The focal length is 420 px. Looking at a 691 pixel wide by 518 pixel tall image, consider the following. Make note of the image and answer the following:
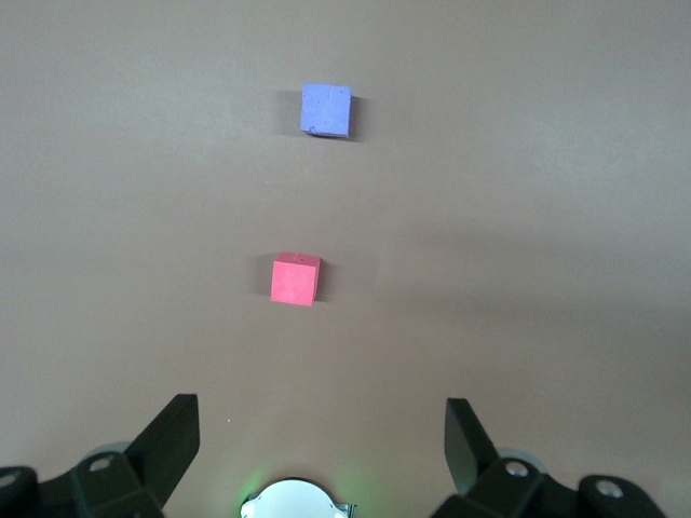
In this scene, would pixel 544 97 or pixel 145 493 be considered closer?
pixel 145 493

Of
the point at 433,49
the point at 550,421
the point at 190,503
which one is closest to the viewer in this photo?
the point at 433,49

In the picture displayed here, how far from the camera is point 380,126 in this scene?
59.3cm

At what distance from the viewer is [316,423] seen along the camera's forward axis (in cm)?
69.8

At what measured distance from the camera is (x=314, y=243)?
0.631 meters

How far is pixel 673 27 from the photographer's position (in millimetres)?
556

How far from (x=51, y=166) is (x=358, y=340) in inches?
20.87

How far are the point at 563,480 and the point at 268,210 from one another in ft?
2.195

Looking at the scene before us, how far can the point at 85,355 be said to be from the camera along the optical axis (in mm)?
680

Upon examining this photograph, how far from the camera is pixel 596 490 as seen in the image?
96mm

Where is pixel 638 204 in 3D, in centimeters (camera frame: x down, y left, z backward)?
(-8.7, -42.5, -60.8)

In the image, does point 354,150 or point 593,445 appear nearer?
point 354,150

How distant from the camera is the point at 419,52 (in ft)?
1.869

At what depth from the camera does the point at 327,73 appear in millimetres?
578

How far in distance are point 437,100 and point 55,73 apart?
539 millimetres

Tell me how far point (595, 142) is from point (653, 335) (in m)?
0.317

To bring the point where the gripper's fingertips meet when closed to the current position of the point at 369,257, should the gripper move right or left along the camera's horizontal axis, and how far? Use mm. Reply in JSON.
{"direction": "right", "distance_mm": 42}

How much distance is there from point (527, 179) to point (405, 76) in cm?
22.9

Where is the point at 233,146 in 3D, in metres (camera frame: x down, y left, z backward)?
(-0.170, 0.166, -0.603)

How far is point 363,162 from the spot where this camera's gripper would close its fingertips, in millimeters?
488

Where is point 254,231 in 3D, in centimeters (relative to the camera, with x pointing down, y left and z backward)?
(-4.8, 14.2, -62.9)

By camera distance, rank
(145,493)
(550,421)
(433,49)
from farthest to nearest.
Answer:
(550,421), (433,49), (145,493)

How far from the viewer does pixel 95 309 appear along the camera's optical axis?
662 mm

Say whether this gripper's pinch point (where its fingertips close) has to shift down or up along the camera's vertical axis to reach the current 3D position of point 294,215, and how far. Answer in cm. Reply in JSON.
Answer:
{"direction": "up", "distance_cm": 13.4}

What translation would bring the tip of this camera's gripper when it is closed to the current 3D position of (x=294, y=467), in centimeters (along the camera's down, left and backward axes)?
(29.1, 8.4, -55.5)

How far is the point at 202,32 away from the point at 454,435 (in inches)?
24.29

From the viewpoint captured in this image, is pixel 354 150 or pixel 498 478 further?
pixel 354 150
